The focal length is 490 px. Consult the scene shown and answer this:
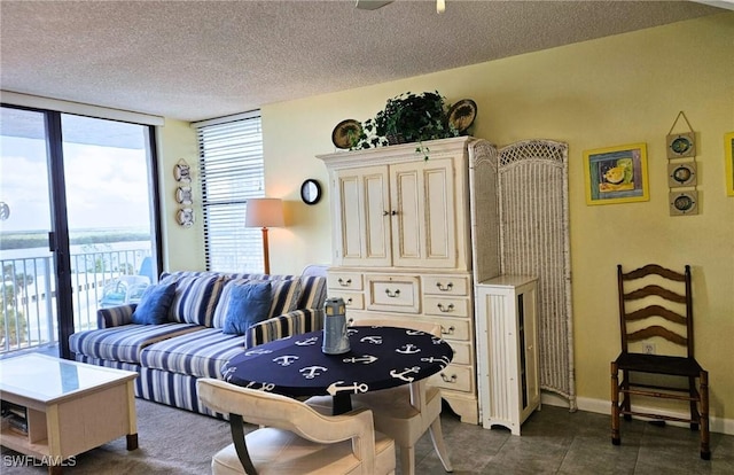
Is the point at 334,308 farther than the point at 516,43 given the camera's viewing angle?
No

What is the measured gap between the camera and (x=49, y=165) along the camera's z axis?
168 inches

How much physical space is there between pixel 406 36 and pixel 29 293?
383 cm

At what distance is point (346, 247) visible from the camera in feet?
11.9

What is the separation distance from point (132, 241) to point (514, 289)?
12.7ft

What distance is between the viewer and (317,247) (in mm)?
4512

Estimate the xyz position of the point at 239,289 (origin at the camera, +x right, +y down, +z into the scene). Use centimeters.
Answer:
(-102, 42, 392)

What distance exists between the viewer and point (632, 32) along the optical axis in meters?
3.04

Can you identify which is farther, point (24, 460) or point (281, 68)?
point (281, 68)

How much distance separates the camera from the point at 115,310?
4363mm

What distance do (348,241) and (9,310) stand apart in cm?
301

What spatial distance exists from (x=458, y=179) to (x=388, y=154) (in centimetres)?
53

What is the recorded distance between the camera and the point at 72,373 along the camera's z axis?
3092mm

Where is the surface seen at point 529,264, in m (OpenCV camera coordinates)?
(1.12, 0.19, 3.40)

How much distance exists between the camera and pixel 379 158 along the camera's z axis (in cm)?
342

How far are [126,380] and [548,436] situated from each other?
253cm

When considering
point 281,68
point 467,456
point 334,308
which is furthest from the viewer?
point 281,68

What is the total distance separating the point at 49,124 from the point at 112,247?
124 centimetres

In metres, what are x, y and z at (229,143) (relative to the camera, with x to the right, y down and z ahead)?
(-1.44, -0.98, 5.16)

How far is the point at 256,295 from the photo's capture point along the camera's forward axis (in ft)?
12.5

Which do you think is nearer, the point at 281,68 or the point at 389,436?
the point at 389,436

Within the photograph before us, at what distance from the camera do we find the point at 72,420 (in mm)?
2709

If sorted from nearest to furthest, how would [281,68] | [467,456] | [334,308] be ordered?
[334,308] < [467,456] < [281,68]
